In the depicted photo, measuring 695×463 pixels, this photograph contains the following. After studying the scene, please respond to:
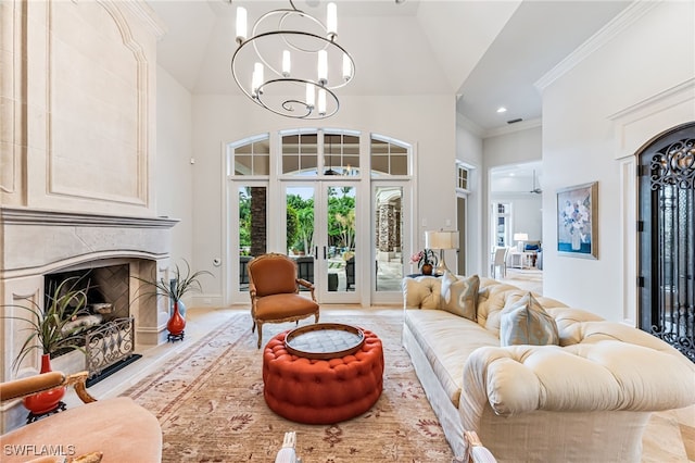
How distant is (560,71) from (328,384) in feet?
16.6

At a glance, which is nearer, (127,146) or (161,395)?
(161,395)

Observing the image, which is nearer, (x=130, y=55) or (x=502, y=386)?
(x=502, y=386)

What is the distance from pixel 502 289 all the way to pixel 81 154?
4047mm

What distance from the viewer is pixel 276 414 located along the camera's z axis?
1.98 meters

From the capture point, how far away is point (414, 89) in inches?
194

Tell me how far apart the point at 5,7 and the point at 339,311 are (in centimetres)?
457

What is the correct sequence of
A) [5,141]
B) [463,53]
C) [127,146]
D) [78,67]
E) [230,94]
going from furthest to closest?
[230,94] → [463,53] → [127,146] → [78,67] → [5,141]

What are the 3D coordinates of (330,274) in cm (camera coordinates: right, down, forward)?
(-31, 79, 512)

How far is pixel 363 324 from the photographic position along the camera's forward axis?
13.0ft

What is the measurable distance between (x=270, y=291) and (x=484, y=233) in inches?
196

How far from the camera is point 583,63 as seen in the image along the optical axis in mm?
3621

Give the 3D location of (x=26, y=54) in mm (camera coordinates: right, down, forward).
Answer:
(-2392, -1315, 2078)

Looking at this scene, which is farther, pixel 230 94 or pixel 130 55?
pixel 230 94

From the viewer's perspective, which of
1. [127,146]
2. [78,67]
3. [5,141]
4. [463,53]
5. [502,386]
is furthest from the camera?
[463,53]

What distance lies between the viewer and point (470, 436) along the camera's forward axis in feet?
3.06

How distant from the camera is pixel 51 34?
226 centimetres

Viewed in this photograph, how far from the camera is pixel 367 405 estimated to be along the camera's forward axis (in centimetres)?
195

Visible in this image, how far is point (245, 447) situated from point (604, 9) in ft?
16.8

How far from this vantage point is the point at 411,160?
16.7ft

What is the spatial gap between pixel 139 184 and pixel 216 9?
9.41 feet

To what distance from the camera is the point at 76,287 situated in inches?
117

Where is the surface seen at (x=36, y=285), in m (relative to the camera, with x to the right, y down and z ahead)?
(-2.28, 0.39, 2.04)
